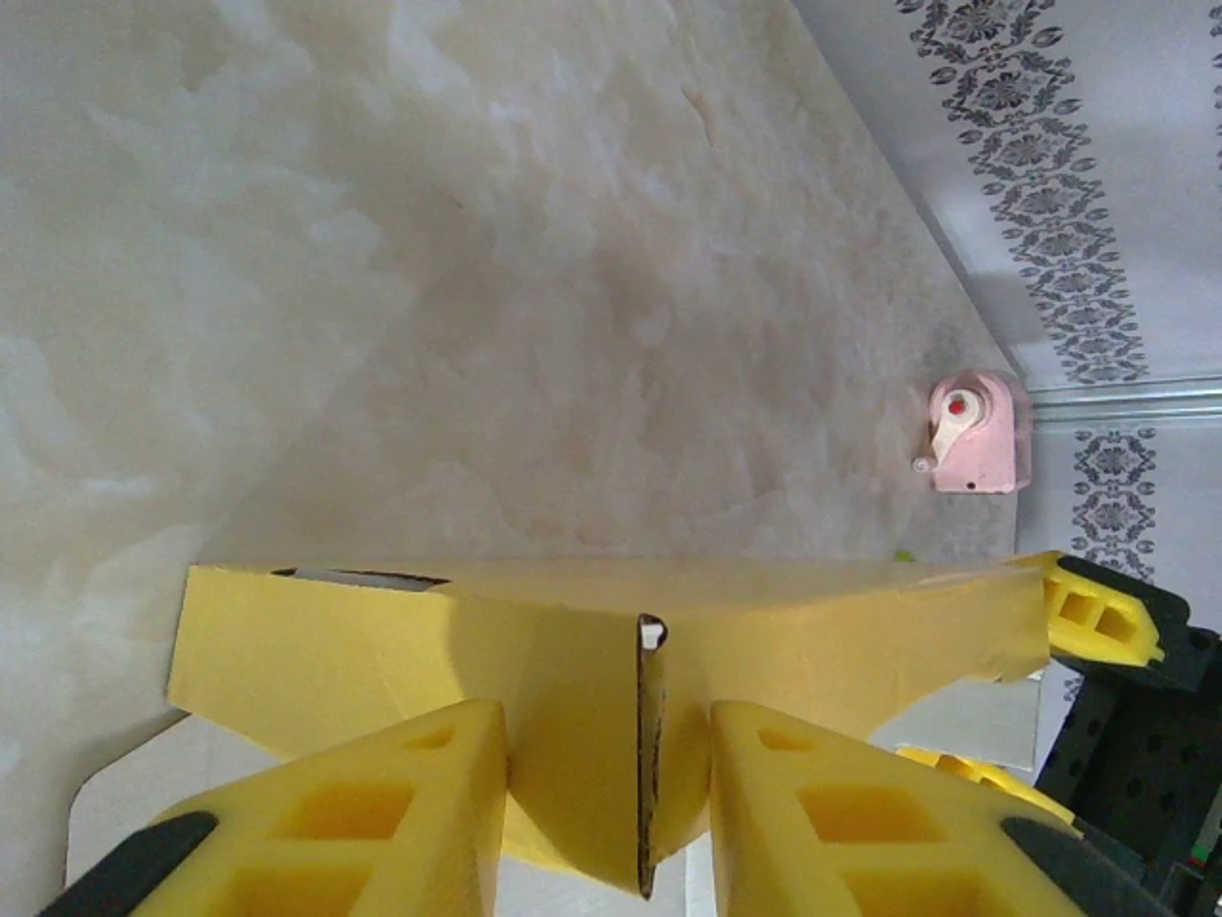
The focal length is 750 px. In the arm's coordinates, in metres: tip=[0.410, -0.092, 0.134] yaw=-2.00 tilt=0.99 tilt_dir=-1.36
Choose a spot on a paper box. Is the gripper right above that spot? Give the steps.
Paper box: at (604, 658)
Going straight down, the gripper lands at: (604, 739)
Offset right in the picture: about -0.005 m
Offset up in the picture: about 0.012 m
Picture right, in the arm's axes = (cos(yaw), sin(yaw)) = (cos(-2.00), sin(-2.00)) = (-0.416, -0.909)
Picture up, in the arm's axes = (-sin(yaw), cos(yaw)) = (0.909, -0.416)
Move = offset right * picture right + offset up * picture up = -0.005 * (-0.416, -0.909) + 0.012 * (0.909, -0.416) = (0.013, 0.000) m
Target = tip + move = (0.410, -0.092) + (0.013, 0.000) = (0.423, -0.092) m
Length of the move = sqrt(0.013^2 + 0.000^2) = 0.013 m
Lined up (within 0.02 m)? 0.013 < 0.02, so yes
